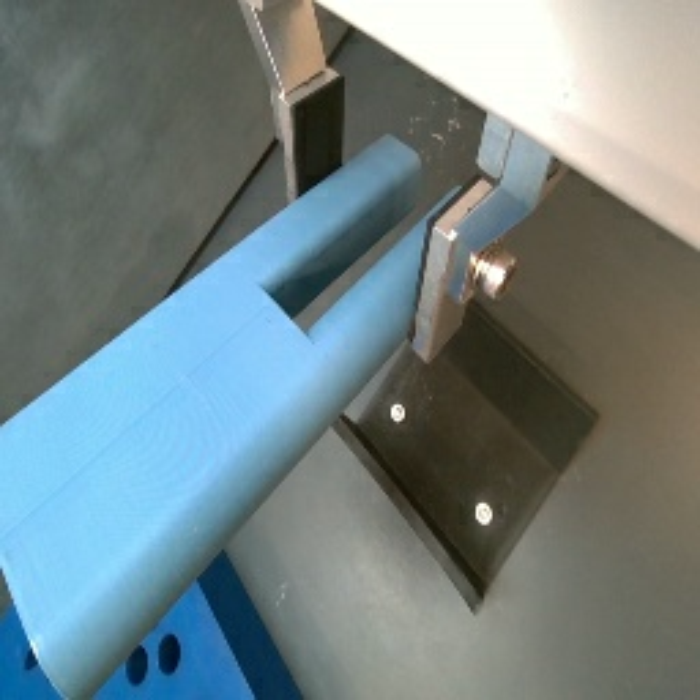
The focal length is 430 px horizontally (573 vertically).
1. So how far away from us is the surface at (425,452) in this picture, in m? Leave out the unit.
0.297
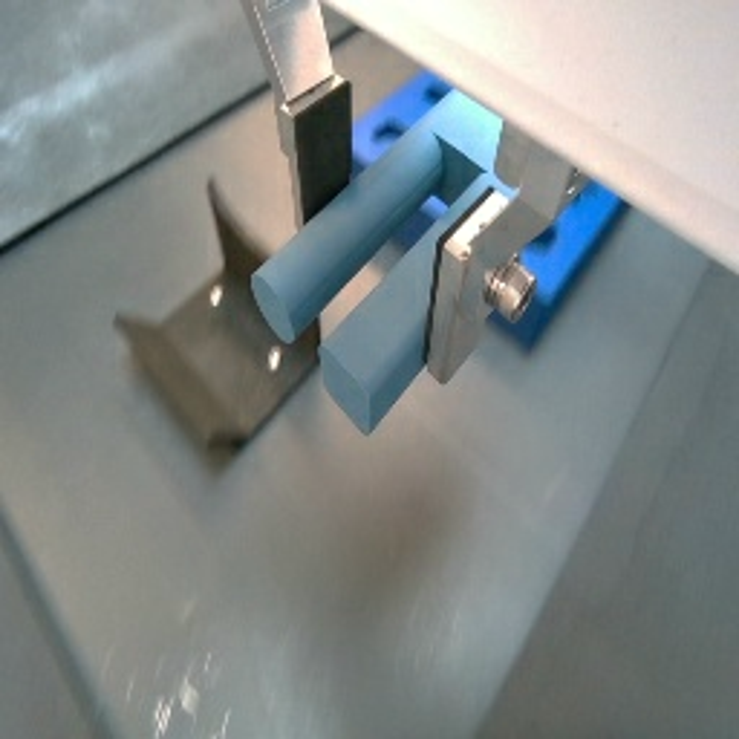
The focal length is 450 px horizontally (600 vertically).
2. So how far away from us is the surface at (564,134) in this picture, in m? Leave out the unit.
0.068
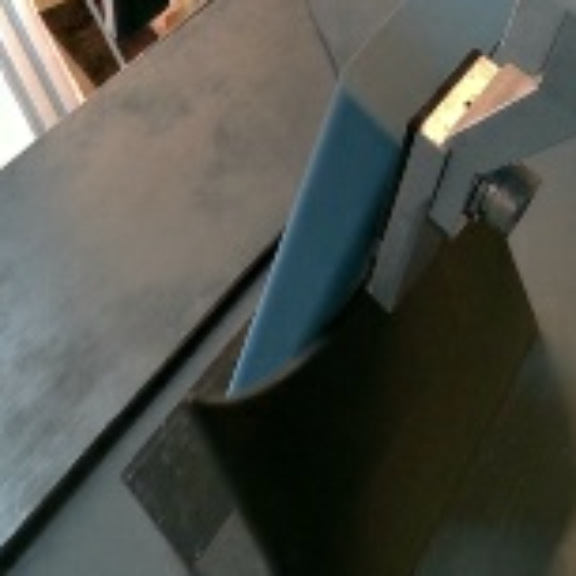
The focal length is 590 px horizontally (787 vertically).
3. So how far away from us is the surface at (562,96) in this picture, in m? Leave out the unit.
0.132
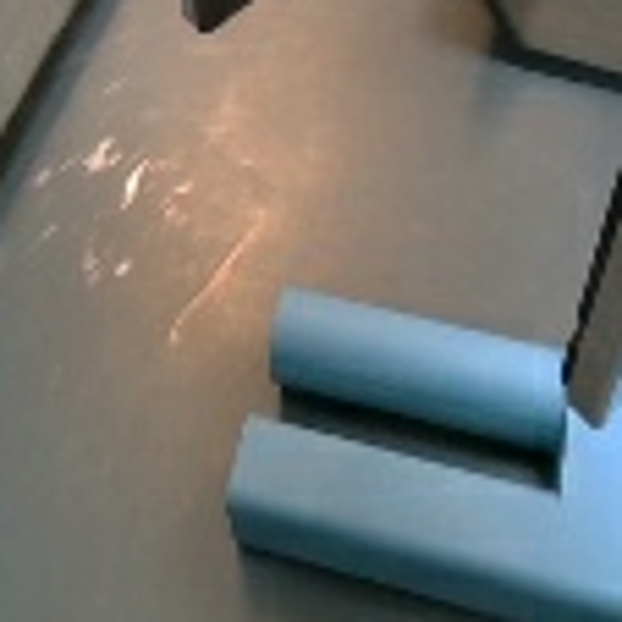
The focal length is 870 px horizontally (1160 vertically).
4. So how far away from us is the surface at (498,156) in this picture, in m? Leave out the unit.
0.268
